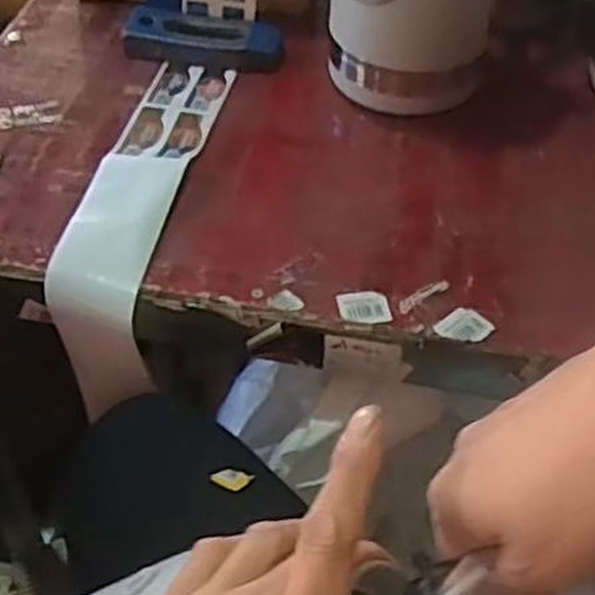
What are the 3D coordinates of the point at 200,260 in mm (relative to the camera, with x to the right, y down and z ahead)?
(-68, -26, 585)

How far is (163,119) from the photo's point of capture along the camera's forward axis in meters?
0.692

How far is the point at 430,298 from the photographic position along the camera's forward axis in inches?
22.23

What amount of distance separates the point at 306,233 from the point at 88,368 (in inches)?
7.34

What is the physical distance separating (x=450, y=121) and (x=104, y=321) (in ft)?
1.104

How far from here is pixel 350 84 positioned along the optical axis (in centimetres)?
71.5

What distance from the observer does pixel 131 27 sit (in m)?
0.745

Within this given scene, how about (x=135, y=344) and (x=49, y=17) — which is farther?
(x=49, y=17)

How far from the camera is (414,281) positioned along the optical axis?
0.574 metres

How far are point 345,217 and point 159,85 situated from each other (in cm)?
22.2

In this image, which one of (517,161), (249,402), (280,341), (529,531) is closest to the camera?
(529,531)

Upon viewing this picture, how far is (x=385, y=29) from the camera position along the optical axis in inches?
25.92

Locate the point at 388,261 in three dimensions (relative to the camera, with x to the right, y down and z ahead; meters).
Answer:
(0.064, -0.025, 0.586)

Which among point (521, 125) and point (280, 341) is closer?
point (280, 341)

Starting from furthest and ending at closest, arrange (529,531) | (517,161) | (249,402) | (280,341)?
(249,402) → (517,161) → (280,341) → (529,531)

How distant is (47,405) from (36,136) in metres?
0.302

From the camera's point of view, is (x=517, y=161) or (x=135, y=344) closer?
(x=135, y=344)

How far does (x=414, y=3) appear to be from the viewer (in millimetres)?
638

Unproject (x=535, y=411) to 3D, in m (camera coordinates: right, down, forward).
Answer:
(0.077, 0.037, 0.265)

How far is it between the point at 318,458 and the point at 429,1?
358 mm

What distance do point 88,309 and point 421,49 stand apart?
336 millimetres

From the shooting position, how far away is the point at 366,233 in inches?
23.92

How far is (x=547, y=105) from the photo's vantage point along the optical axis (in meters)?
0.718
